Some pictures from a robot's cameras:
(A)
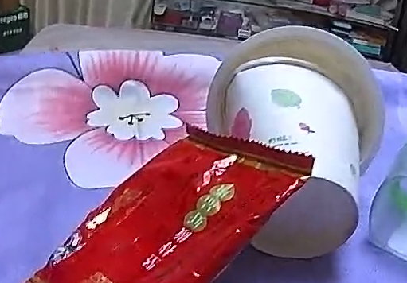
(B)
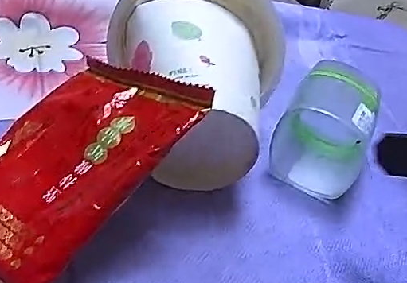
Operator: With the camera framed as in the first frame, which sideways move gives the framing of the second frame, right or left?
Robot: right
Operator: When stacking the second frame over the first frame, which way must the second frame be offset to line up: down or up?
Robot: down
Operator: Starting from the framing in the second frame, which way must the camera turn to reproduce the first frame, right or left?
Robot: left
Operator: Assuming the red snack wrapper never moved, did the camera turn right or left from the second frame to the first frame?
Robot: left
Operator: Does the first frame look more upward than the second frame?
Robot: yes
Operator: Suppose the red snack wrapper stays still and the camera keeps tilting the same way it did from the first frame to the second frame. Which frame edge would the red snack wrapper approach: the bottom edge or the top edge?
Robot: the top edge
